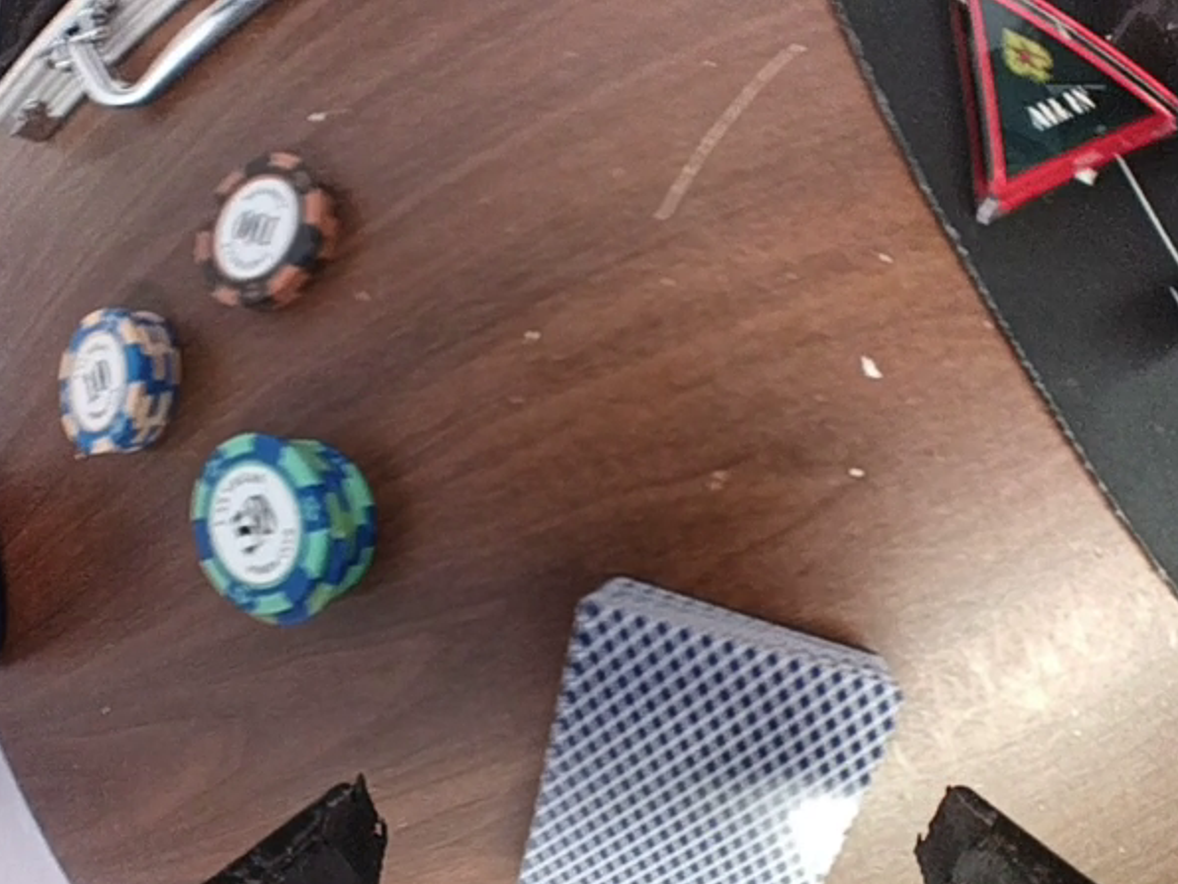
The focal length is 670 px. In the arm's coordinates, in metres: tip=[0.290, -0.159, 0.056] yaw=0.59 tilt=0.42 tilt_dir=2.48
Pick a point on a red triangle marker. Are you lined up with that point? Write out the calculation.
Red triangle marker: at (1058, 103)
Where the gripper would land: (672, 756)
Gap right in the picture ≈ 0.087 m
Gap up in the picture ≈ 0.140 m
Picture right, in the arm's axes = (cos(yaw), sin(yaw)) = (cos(0.59), sin(0.59)) = (0.831, 0.556)
Picture up, in the arm's axes = (-sin(yaw), cos(yaw)) = (-0.556, 0.831)
Move = gap right * picture right + gap up * picture up = 0.087 * (0.831, 0.556) + 0.140 * (-0.556, 0.831) = (-0.006, 0.165) m
New position = tip + move = (0.290, -0.159) + (-0.006, 0.165) = (0.284, 0.006) m
Distance to move = sqrt((-0.006)^2 + 0.165^2) = 0.165 m
Lined up (within 0.02 m)? 0.165 >= 0.02, so no
